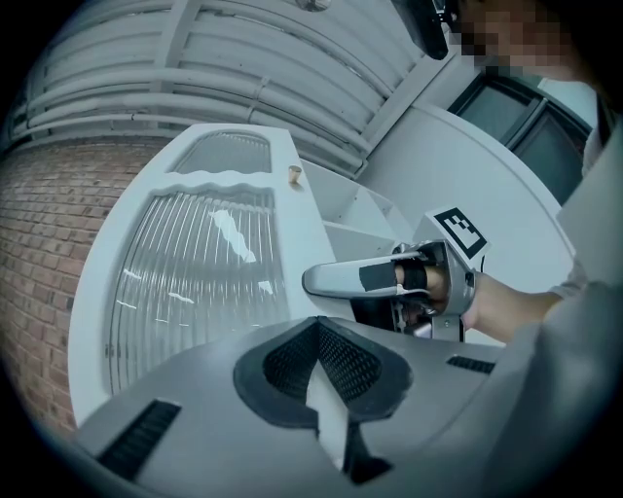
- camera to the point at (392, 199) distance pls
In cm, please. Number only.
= 110.7
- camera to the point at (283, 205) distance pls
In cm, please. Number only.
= 16.6
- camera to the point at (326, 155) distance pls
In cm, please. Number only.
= 107.3
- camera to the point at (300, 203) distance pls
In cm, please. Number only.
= 17.7
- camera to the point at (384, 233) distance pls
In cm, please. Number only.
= 53.0
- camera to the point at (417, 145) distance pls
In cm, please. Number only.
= 90.7
